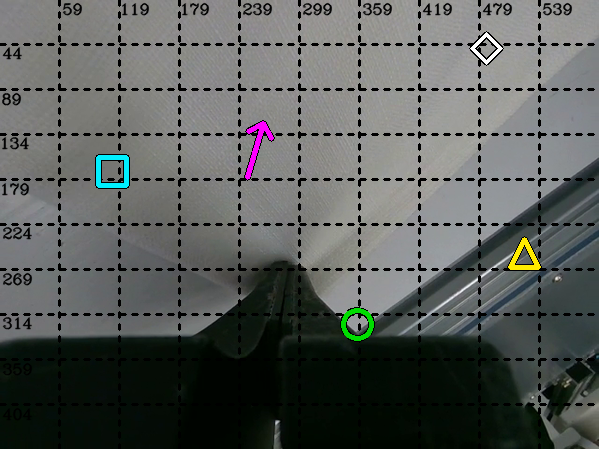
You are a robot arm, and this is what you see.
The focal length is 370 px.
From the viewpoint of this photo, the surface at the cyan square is 10 centimeters away.
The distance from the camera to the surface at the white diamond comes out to 13 centimeters.
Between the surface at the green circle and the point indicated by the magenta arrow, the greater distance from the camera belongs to the surface at the green circle.
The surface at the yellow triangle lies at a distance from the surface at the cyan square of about 26 centimeters.
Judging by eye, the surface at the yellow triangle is 26 centimeters from the camera.
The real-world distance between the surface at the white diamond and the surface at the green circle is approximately 15 centimeters.
